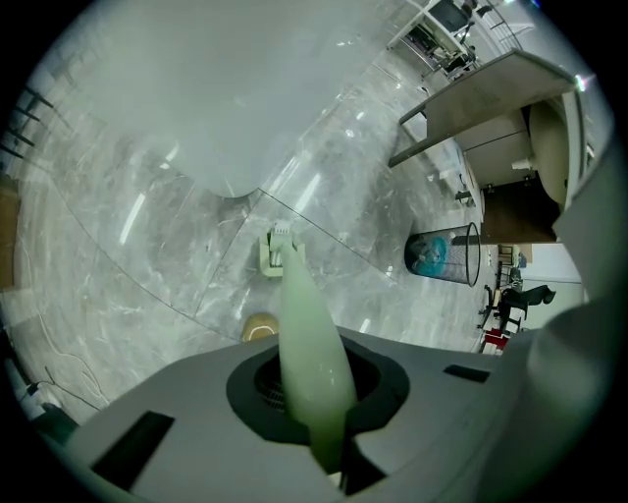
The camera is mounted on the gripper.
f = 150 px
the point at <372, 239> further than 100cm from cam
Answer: no
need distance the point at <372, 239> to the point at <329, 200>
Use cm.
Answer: 21.3cm
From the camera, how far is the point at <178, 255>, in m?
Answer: 0.306m
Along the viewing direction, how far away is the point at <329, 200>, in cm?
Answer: 45.9cm
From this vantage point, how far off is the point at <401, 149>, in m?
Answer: 0.614m
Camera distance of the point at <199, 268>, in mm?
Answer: 328mm
